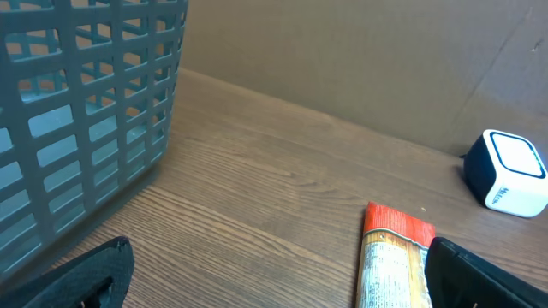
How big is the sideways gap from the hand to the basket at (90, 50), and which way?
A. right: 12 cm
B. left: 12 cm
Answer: B.
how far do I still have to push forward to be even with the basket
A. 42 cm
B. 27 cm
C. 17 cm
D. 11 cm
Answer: D.
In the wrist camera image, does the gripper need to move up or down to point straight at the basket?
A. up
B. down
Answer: A.
